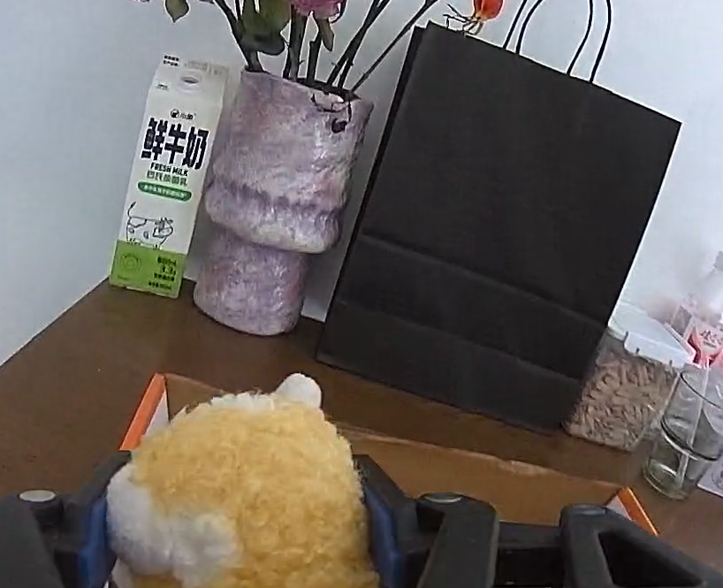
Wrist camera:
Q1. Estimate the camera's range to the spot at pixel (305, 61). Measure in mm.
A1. 558

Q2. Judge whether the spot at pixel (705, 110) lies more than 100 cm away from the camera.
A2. No.

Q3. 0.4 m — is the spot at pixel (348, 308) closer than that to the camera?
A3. No.

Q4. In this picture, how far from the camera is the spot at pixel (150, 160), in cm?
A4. 59.7

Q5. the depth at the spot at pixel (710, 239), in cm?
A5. 69.7

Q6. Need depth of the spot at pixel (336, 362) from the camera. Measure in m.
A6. 0.635

